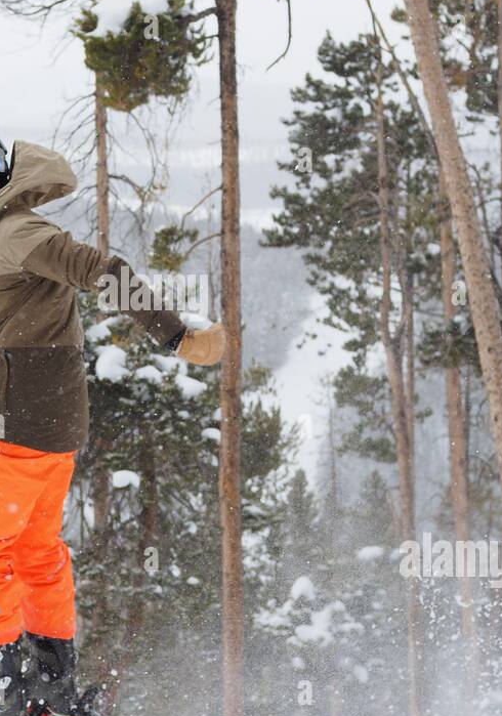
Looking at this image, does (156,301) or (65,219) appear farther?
(65,219)

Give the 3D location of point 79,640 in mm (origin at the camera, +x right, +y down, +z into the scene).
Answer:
(-2589, 4258, 14439)

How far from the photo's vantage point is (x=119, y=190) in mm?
13036

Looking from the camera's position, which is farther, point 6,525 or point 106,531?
point 106,531

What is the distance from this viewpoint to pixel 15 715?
4128mm

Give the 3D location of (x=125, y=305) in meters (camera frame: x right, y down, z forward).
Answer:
(-0.46, -0.19, 3.48)

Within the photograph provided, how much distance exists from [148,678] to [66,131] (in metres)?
9.76

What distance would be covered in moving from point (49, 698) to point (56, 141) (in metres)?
9.46

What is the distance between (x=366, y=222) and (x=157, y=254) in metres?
9.18

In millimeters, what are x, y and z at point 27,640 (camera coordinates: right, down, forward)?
(-1033, 1305, 4401)

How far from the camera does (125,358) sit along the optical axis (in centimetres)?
1208

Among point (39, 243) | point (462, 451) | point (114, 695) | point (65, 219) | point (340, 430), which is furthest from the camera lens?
point (340, 430)

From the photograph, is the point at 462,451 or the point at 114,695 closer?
the point at 114,695

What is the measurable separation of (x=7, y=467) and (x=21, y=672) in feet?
3.27

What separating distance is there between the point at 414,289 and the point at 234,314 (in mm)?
10710

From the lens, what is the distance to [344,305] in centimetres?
2128

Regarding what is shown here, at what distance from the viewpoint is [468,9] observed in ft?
50.3

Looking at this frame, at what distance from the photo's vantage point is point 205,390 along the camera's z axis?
12990 mm

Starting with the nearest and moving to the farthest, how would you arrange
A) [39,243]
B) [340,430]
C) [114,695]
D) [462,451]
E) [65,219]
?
1. [39,243]
2. [114,695]
3. [65,219]
4. [462,451]
5. [340,430]

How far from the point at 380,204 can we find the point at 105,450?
8625 millimetres

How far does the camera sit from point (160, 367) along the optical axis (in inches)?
486

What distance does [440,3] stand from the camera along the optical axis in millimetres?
15079

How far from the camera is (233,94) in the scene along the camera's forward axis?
10.8 m
